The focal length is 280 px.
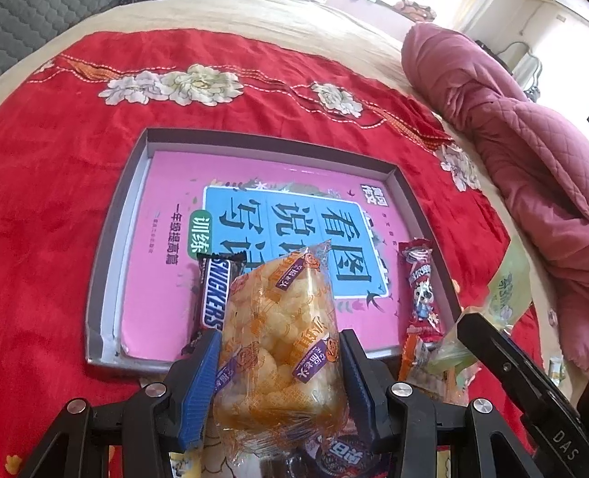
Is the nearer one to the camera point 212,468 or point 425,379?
point 212,468

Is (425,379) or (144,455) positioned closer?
(144,455)

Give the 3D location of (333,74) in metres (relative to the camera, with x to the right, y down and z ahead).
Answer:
(0.084, -0.342, 0.509)

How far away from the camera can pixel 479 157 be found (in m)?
0.63

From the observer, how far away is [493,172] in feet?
1.91

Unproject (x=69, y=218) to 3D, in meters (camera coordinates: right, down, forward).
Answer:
(-0.187, -0.022, 0.181)

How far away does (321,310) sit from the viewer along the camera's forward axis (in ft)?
0.35

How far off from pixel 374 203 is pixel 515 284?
0.663 feet

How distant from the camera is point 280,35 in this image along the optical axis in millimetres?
612

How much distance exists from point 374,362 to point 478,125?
2.572 feet

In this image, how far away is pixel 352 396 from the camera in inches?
3.35

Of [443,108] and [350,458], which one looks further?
[443,108]

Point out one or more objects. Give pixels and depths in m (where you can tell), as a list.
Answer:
- red floral cloth (14, 223)
- red stick snack (421, 297): 0.233 m
- clear puffed-corn snack bag (276, 338)
- shallow grey box (118, 234): 0.188 m
- pink workbook (178, 178): 0.251 m

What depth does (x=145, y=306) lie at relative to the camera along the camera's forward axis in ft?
0.57

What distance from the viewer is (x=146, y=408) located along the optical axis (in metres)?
0.06

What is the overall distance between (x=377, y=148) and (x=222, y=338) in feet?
1.21

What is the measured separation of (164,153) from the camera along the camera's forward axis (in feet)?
0.86

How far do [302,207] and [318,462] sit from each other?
0.22 meters
